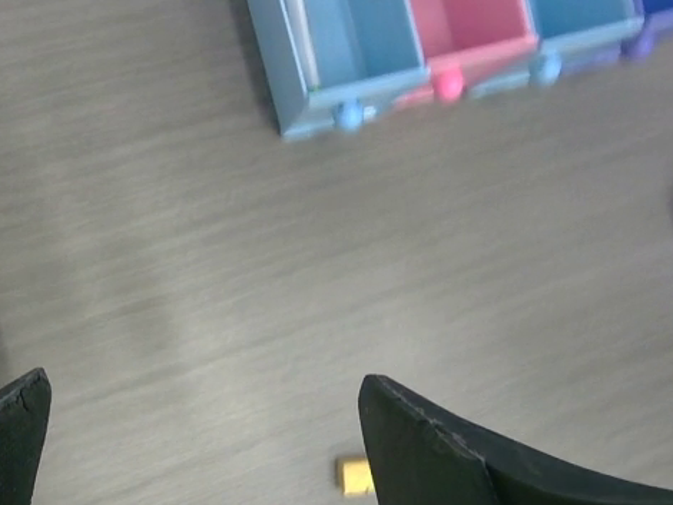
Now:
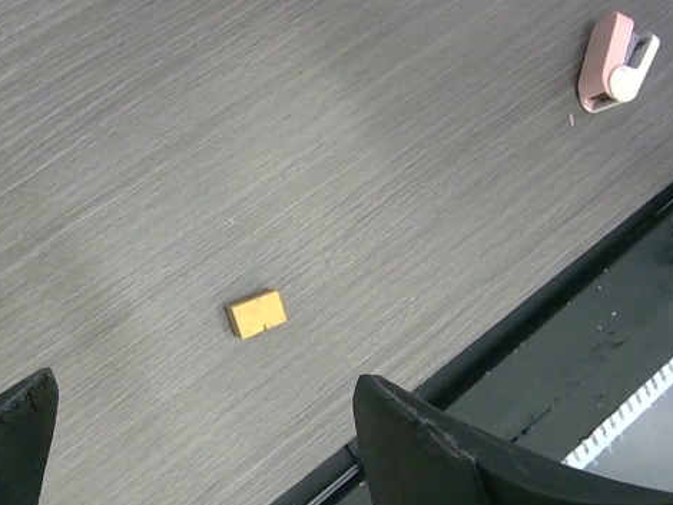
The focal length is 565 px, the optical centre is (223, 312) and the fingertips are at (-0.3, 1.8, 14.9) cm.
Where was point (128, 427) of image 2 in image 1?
out of view
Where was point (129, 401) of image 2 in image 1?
out of view
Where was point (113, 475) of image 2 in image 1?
out of view
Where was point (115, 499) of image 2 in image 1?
out of view
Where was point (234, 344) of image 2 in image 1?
[335, 494]
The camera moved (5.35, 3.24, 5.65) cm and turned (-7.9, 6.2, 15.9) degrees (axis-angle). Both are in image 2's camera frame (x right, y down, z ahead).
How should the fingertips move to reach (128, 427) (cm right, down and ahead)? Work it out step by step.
Same point in image 1: out of view, so can't triangulate
Estimated depth ≈ 34.8 cm
Right of the camera = (x - centre x) × depth / focal length = (128 - 223) × 34.8 / 565 = -5.9 cm
Down from the camera = (y - centre y) × depth / focal length = (427 - 312) × 34.8 / 565 = 7.1 cm
Offset = (right, down, depth) - fingertips = (-5.9, 7.1, 34.8) - (-0.3, 1.8, 14.9) = (-5.6, 5.3, 19.9) cm
Would closing now pinch that exact spot? no
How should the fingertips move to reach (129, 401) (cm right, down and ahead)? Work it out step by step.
Same point in image 1: out of view, so can't triangulate
Estimated depth ≈ 34.7 cm
Right of the camera = (x - centre x) × depth / focal length = (129 - 223) × 34.7 / 565 = -5.8 cm
Down from the camera = (y - centre y) × depth / focal length = (401 - 312) × 34.7 / 565 = 5.5 cm
Offset = (right, down, depth) - fingertips = (-5.8, 5.5, 34.7) - (-0.3, 1.8, 14.9) = (-5.5, 3.7, 19.8) cm
Would closing now pinch that exact spot? no
